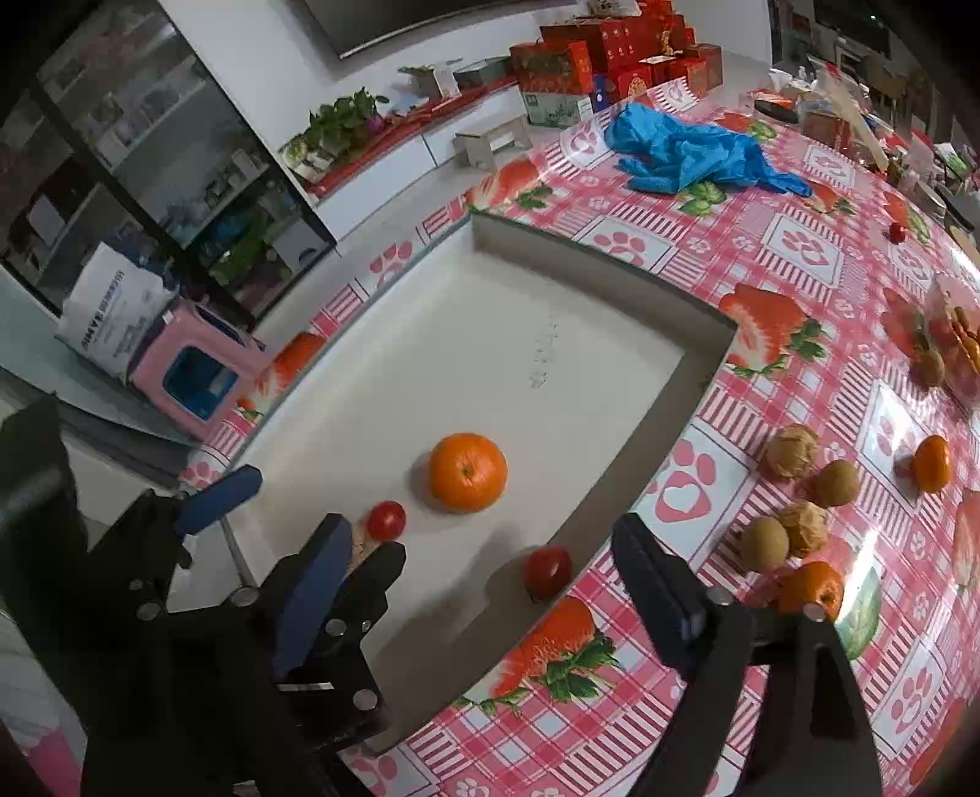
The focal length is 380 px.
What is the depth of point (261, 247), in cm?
113.2
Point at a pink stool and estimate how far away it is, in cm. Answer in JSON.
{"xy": [199, 363], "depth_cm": 92.9}
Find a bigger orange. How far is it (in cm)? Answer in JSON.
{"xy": [467, 469], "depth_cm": 17.3}
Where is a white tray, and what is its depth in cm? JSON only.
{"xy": [519, 336], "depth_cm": 23.2}
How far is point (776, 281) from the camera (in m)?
0.196
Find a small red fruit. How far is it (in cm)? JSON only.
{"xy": [386, 521], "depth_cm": 19.0}
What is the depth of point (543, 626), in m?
0.162
